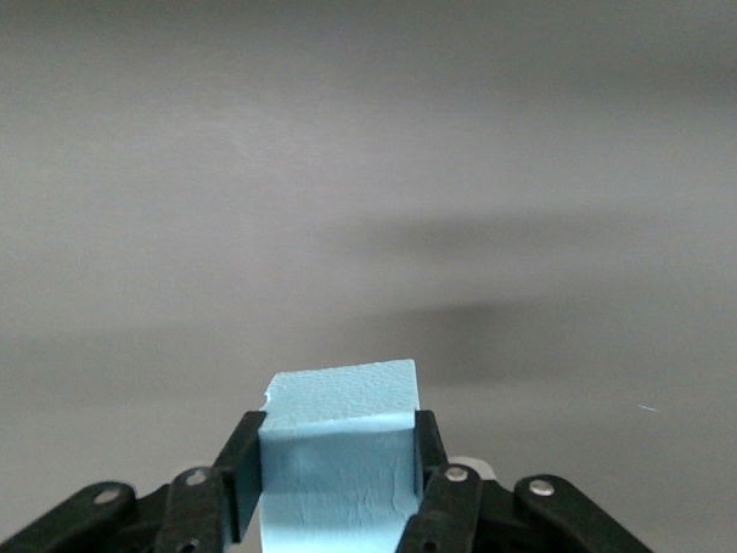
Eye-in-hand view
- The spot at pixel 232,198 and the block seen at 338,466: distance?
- 27.4 cm
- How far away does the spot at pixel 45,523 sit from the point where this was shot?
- 9.9 cm
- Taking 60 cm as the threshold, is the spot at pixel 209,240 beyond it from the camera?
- No
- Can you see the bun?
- No
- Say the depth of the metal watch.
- I can't find the metal watch in this picture.
